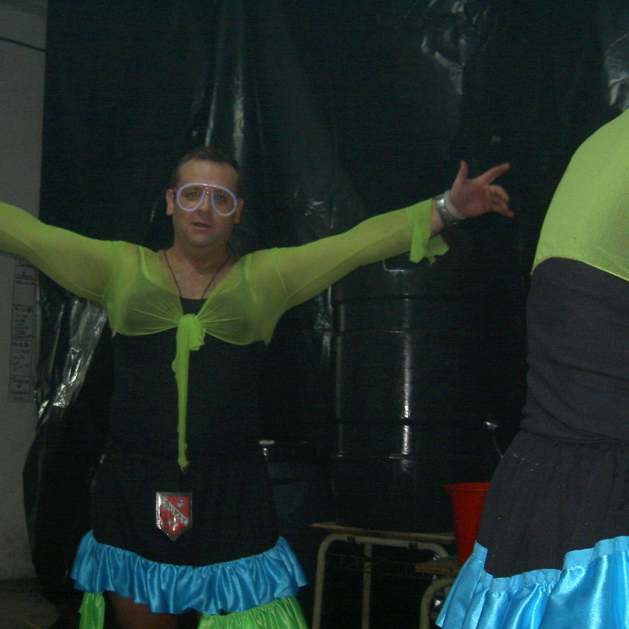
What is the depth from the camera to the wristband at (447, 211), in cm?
219.0
